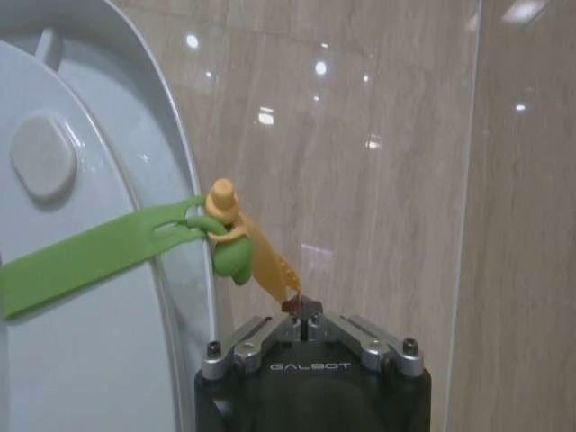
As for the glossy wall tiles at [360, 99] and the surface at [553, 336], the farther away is the glossy wall tiles at [360, 99].
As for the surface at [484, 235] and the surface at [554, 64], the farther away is the surface at [484, 235].
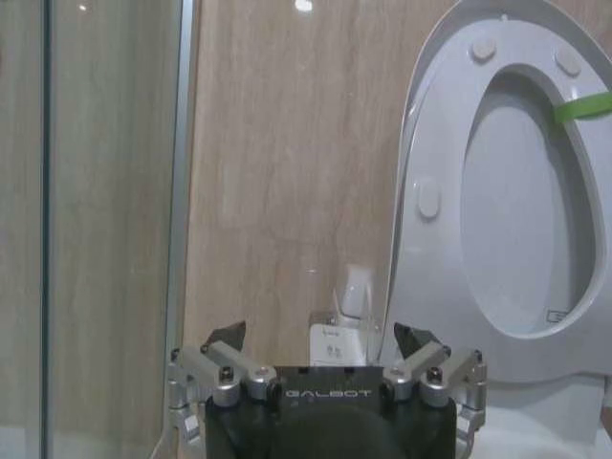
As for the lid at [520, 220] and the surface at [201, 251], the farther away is the surface at [201, 251].
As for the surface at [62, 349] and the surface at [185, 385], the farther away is the surface at [62, 349].
